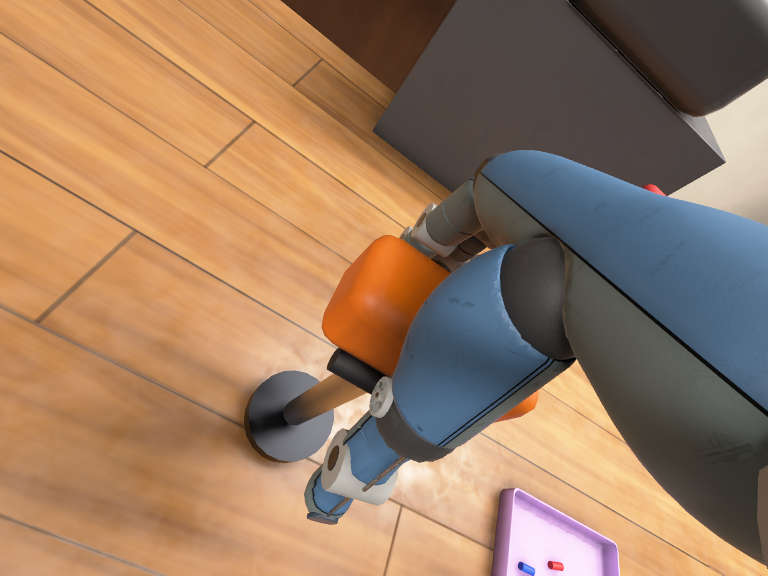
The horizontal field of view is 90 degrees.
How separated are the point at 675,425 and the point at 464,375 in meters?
0.059

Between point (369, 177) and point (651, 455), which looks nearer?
point (651, 455)

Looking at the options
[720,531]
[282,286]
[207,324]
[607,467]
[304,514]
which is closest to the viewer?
[720,531]

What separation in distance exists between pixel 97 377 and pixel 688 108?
0.842 metres

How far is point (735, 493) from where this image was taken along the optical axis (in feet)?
0.221

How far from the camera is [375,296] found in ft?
0.616

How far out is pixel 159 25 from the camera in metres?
0.613

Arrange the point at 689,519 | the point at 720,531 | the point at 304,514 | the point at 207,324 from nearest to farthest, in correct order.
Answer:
the point at 720,531, the point at 304,514, the point at 207,324, the point at 689,519

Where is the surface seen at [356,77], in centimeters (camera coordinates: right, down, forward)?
(-6.0, -45.9, 83.4)

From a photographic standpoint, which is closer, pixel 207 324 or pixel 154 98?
pixel 207 324

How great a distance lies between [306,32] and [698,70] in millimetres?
704

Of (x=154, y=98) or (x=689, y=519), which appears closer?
(x=154, y=98)

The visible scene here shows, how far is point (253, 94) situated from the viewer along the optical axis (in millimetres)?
653

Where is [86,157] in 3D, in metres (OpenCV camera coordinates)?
(-0.361, -0.158, 0.464)

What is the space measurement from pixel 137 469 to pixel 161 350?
0.117 m

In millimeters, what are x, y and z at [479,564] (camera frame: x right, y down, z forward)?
(123, 358, 495)

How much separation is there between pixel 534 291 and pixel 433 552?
1.602 feet

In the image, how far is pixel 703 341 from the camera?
68mm

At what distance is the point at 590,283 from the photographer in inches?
3.66

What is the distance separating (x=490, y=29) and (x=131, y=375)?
675 mm

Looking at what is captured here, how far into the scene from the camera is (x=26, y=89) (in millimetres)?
463

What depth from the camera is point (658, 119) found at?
0.611 metres

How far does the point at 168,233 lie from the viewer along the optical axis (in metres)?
0.475
